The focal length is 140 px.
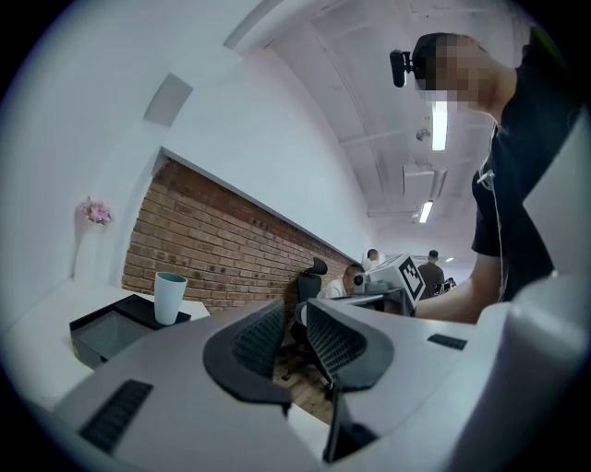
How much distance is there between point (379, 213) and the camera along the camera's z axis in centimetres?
328.8

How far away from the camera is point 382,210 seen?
10.870 feet

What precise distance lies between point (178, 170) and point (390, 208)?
13.481ft

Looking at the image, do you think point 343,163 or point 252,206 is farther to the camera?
point 343,163

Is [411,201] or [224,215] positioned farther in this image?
[411,201]

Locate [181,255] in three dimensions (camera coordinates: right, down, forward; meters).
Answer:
(-0.636, 0.115, 0.649)

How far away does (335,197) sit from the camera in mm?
1794

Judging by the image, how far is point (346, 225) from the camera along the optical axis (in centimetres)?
215.1

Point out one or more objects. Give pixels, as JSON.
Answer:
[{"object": "cup", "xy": [168, 298]}]

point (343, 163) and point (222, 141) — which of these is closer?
point (222, 141)

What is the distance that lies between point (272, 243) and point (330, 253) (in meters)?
1.119

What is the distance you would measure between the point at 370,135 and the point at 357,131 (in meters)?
0.199

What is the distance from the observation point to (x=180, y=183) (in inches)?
24.45

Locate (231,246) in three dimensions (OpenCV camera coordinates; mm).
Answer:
(-432, 76, 890)

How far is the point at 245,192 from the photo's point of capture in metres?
0.810

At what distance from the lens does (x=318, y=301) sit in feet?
0.342

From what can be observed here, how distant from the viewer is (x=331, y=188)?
1.704 metres

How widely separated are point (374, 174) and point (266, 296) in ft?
9.099
